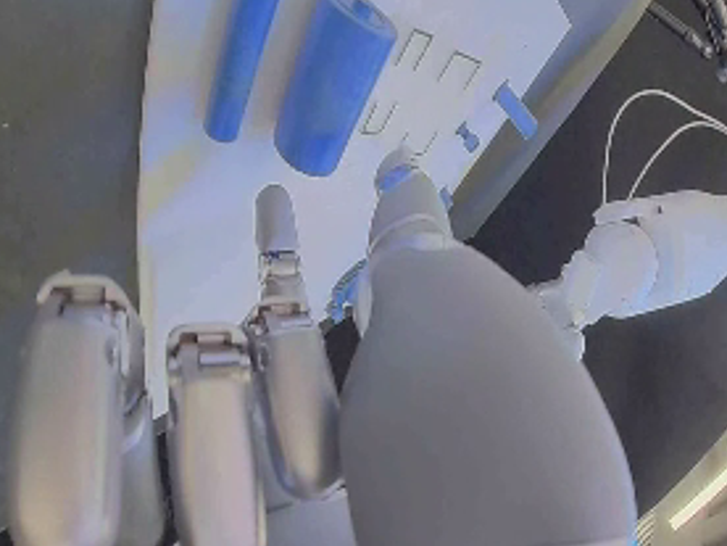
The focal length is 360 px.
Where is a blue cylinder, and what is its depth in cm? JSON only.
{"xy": [343, 51], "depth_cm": 12.1}
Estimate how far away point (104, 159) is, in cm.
11.1
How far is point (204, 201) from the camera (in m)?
0.16
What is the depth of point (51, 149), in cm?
9.1
